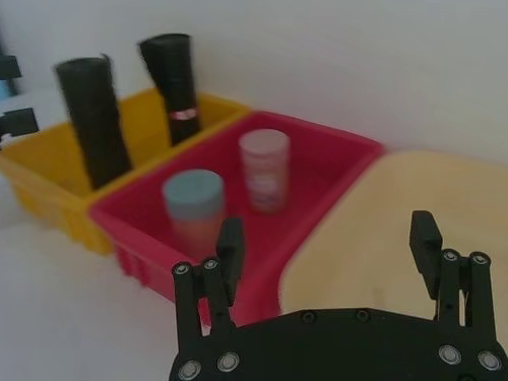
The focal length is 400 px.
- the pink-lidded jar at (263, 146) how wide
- 4.4 cm
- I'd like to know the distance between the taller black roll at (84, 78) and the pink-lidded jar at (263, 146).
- 17.8 cm
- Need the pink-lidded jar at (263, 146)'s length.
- 8.7 cm
